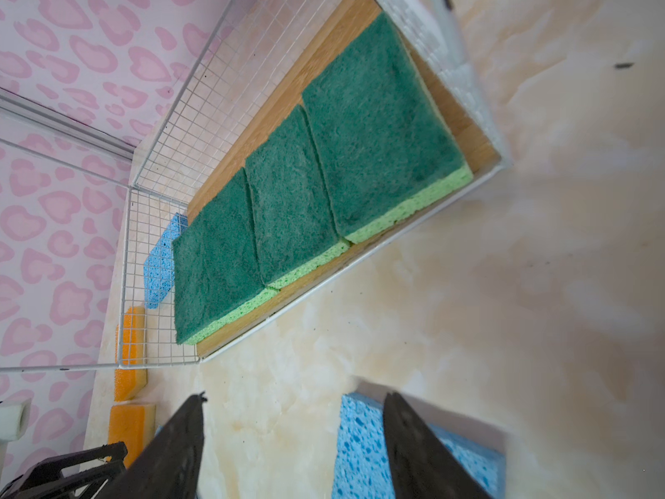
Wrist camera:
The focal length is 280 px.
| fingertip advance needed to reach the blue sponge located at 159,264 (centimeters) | 29.1 |
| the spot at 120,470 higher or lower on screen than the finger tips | lower |
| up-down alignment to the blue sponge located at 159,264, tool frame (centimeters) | 10.9 down |
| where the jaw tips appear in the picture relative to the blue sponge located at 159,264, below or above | below |
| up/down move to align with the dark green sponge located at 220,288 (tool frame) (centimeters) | 4.8 down |
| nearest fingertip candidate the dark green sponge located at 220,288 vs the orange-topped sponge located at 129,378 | dark green sponge |
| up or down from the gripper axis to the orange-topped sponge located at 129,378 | down |
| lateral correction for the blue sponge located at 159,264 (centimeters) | 18.6 to the left |
